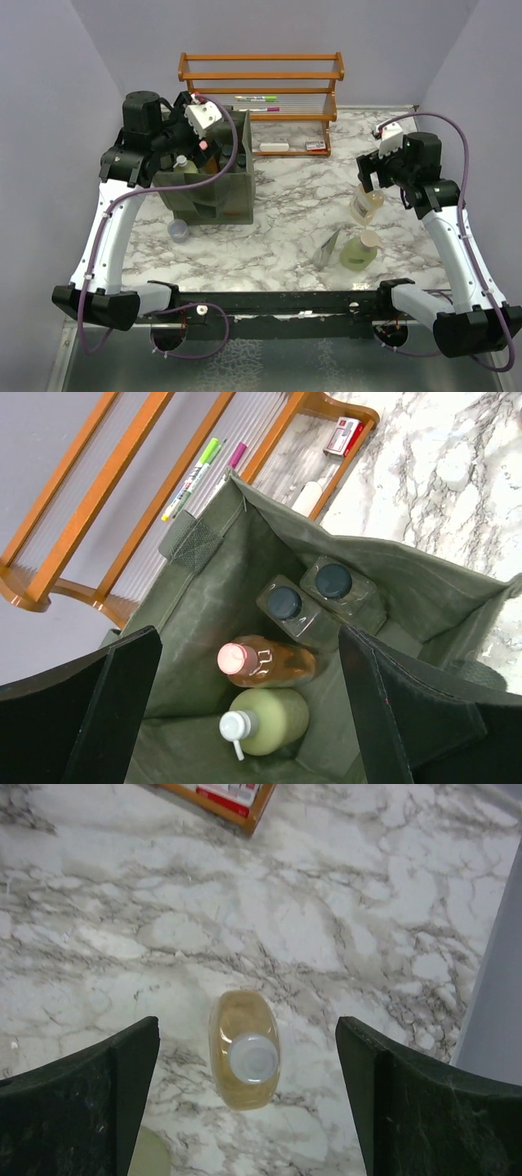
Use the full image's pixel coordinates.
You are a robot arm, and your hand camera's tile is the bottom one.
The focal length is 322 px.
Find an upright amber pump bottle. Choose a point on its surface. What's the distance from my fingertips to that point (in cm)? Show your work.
Where the fingertips would meet: pixel (247, 1021), depth ≈ 14.9 cm
Upright amber pump bottle: pixel (244, 1062), depth ≈ 19.1 cm
Forward = object depth - fingertip depth = 19.1 - 14.9 = 4.2 cm
Right of the fingertips ≈ -0.4 cm
Down from the fingertips ≈ 3.0 cm
Total distance = sqrt(forward^2 + right^2 + down^2) = sqrt(4.2^2 + (-0.4)^2 + 3.0^2) = 5.2 cm
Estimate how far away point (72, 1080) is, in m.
0.080
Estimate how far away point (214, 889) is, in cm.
38.4
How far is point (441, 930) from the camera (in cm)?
43.6
